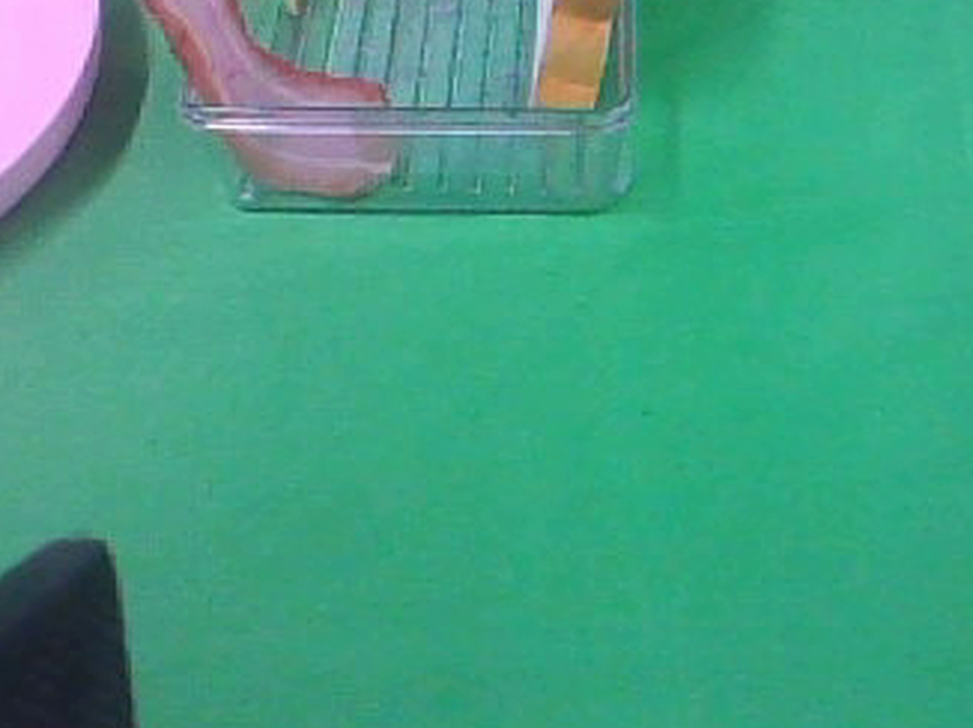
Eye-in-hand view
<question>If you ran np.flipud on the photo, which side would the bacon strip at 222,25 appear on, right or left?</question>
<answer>left</answer>
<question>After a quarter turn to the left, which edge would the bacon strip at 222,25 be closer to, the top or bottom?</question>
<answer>bottom</answer>
